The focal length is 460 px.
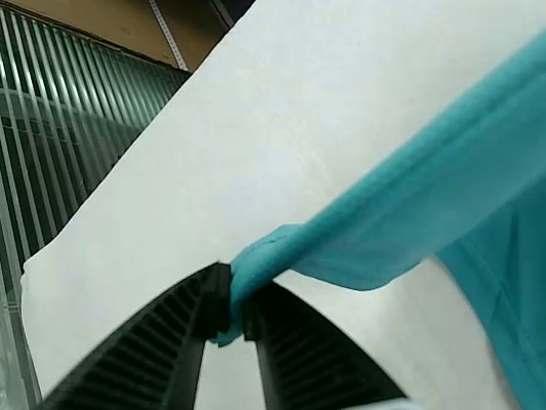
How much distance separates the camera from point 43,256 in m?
0.53

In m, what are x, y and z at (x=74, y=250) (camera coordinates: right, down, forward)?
(-0.216, 0.050, 0.497)

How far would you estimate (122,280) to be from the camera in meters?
0.44

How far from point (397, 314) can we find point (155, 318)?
0.665 ft

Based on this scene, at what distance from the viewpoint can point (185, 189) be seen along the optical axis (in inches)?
15.90

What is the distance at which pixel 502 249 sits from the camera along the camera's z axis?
0.816ft

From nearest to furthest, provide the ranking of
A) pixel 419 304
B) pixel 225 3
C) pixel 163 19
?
1. pixel 419 304
2. pixel 163 19
3. pixel 225 3

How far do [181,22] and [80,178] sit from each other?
0.85 meters

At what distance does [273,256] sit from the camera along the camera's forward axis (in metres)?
0.12

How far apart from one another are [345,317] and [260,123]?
0.528 feet

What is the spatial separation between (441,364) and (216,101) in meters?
0.26

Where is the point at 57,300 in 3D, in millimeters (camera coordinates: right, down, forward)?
(-236, 105, 502)

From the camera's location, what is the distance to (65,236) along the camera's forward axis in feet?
1.68

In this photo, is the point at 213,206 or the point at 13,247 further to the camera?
the point at 13,247

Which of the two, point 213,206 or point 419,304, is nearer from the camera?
point 419,304

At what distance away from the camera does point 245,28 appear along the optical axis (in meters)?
0.39

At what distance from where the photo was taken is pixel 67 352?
476mm

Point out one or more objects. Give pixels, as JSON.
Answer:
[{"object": "bunched teal shirt", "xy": [414, 213]}]
